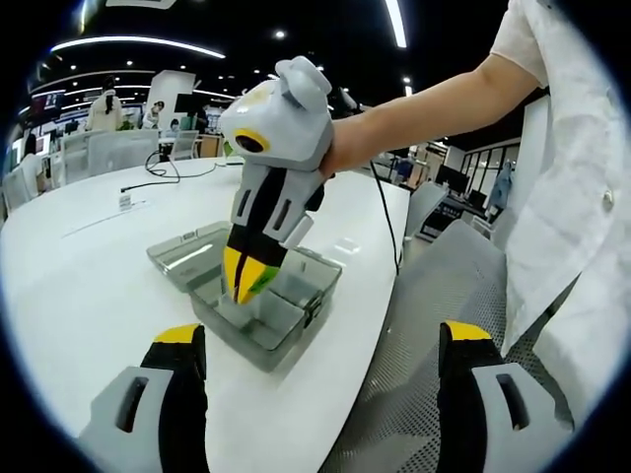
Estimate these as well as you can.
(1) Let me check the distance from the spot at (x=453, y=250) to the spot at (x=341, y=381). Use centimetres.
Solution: About 24.3 centimetres apart.
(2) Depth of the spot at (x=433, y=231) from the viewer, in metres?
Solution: I'd say 2.816 metres.
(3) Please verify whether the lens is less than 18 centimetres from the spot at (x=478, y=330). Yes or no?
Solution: Yes.
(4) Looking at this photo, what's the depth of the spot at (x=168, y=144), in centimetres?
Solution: Somewhere near 210.5 centimetres.
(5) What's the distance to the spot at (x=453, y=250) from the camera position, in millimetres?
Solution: Somewhere near 273 millimetres.
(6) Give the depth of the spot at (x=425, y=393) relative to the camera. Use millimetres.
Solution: Depth: 126 millimetres.
